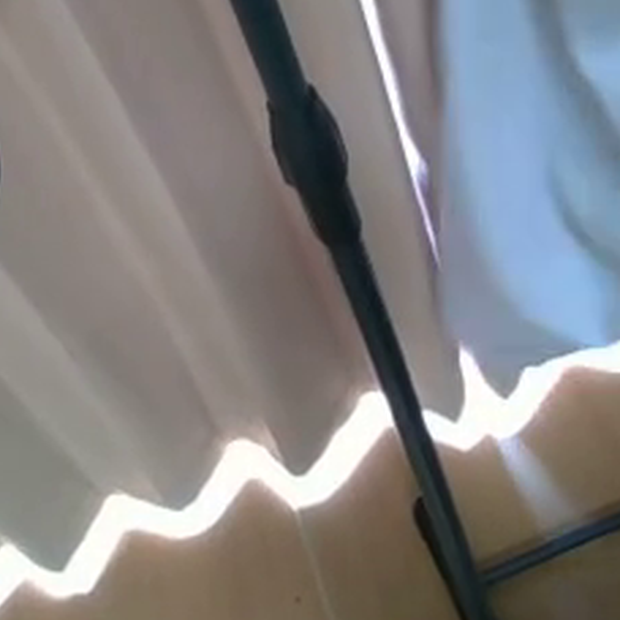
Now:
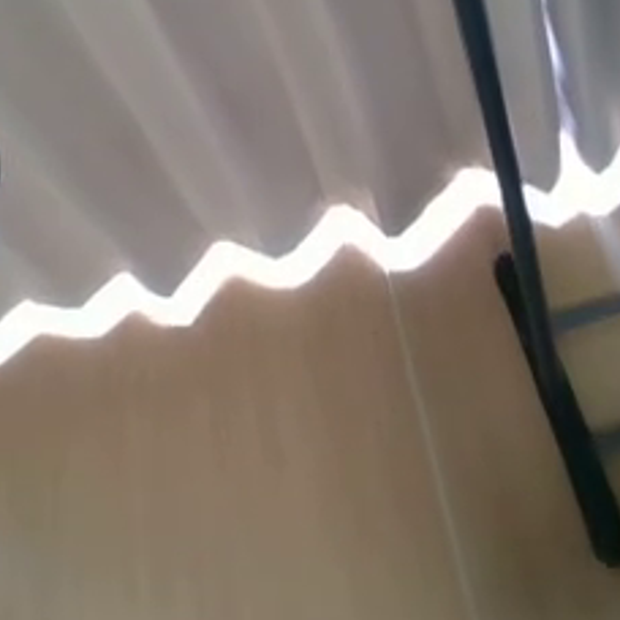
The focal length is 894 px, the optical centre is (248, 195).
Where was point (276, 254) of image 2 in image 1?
[176, 505]
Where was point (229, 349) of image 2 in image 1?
[135, 615]
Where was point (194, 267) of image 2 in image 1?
[87, 530]
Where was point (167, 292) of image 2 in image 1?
[58, 565]
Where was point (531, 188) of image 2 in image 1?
[434, 415]
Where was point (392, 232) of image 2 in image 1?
[298, 468]
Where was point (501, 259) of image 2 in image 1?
[417, 500]
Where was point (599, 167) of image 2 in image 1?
[504, 391]
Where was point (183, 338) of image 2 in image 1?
[82, 608]
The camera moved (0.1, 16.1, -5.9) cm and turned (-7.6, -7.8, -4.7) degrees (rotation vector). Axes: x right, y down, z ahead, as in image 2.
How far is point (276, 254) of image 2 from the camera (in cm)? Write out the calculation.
Match in image 1: (176, 505)
Lens distortion: small
With the camera's turn undone = (176, 505) rotated by (7.6, 7.8, 4.7) degrees = (279, 375)
Shift in y = 375 − 254 = 121 px
Pixels from centre = 375 − 195 = 180 px
Depth = (focal length × move down − pixels from centre × move ahead) / shift = (894 × 16.1 − 180 × (-5.9)) / 121 = (14393.4 − (-1062)) / 121 = 15455.4 / 121 = 127.7 cm
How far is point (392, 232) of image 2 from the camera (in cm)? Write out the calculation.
Match in image 1: (298, 468)
Lens distortion: small
With the camera's turn undone = (298, 468) rotated by (7.6, 7.8, 4.7) degrees = (401, 354)
Shift in y = 354 − 232 = 122 px
Pixels from centre = 354 − 195 = 159 px
Depth = (focal length × move down − pixels from centre × move ahead) / shift = (894 × 16.1 − 159 × (-5.9)) / 122 = (14393.4 − (-938.1)) / 122 = 15331.5 / 122 = 125.7 cm
